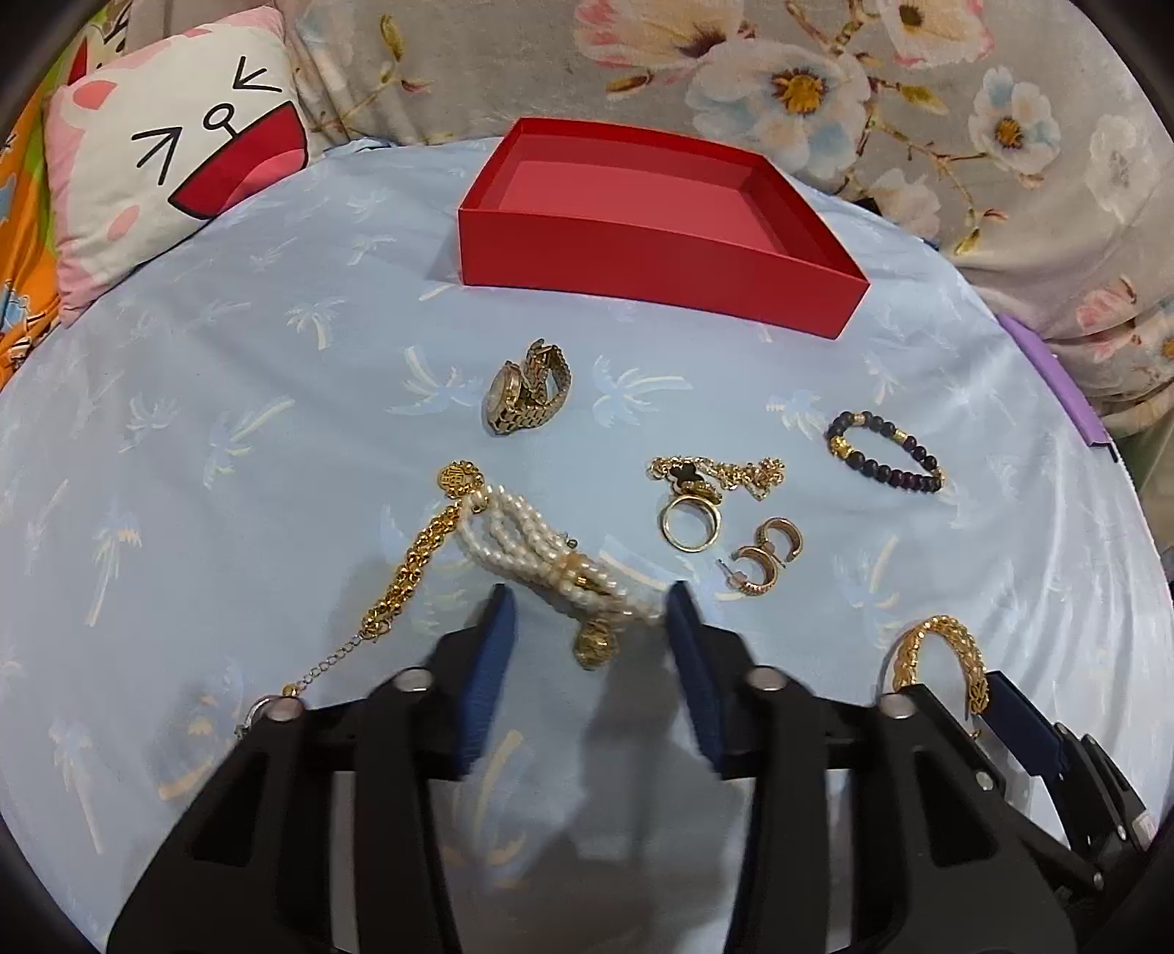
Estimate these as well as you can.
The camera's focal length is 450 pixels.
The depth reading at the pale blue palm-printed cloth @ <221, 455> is 5.5 inches.
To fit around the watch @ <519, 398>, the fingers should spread 1.0 inches.
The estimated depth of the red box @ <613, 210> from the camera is 12.2 inches.
